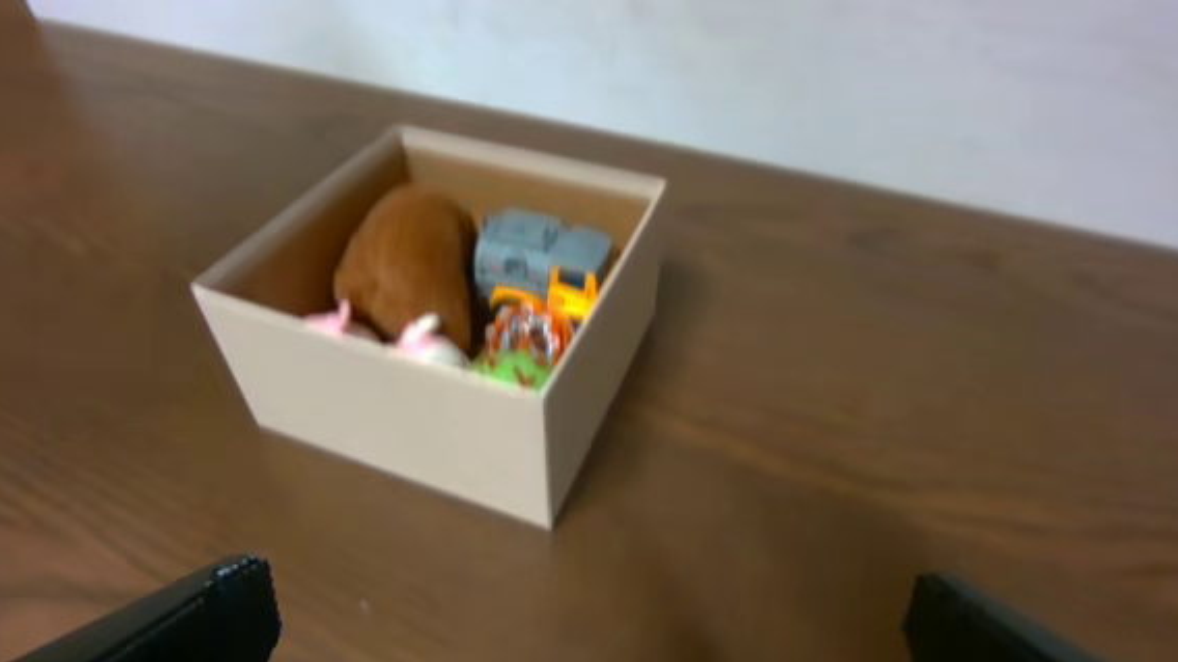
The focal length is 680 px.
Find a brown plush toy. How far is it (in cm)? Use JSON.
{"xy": [405, 270], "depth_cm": 38.2}
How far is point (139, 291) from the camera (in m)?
0.475
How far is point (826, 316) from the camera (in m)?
0.471
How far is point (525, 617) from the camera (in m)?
0.314
